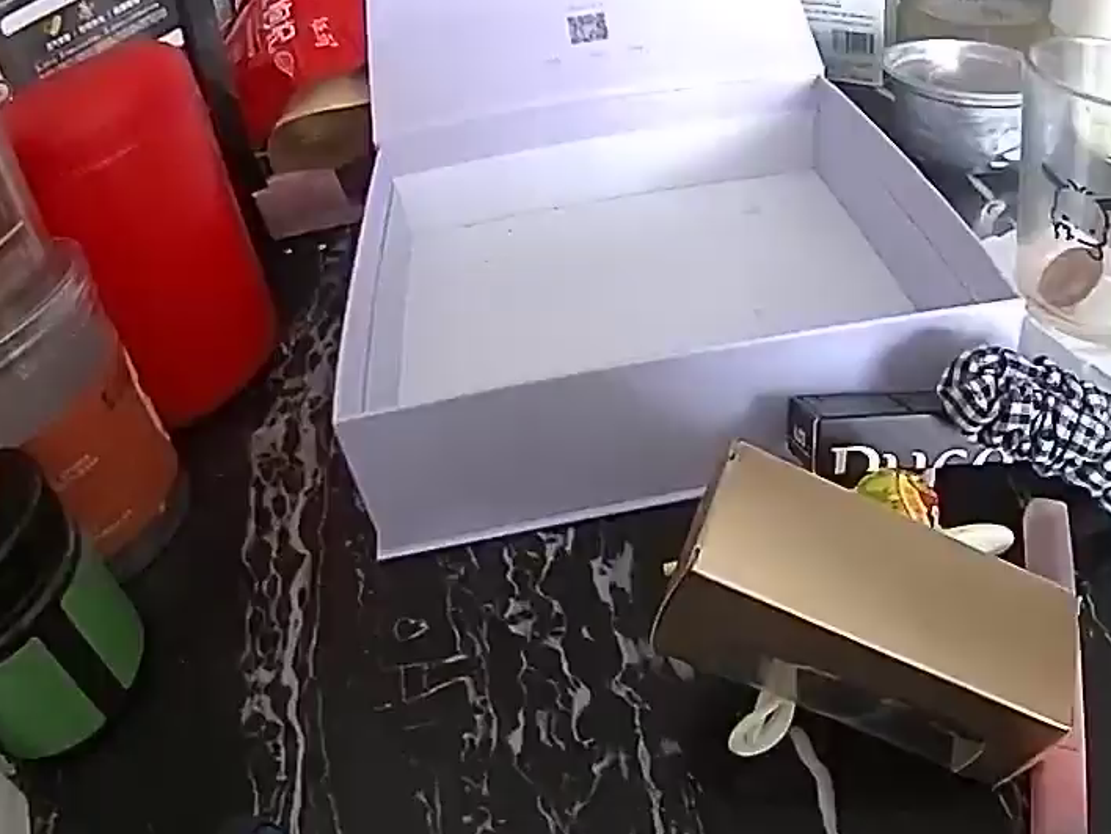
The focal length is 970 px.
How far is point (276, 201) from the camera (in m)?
0.463
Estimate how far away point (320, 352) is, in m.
0.402
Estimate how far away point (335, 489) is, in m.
0.339
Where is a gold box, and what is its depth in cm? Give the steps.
Location: (808, 591)
Opposite edges: (840, 719), (927, 527)
Span in the image = √((927 - 840)² + (719 - 527)²) = 211 px
True span ≈ 5.1 cm
Depth = focal length · true span / span in the image = 970 · 5.1 / 211 = 23.4 cm
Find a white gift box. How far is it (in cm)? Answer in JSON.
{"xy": [633, 230], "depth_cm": 43.7}
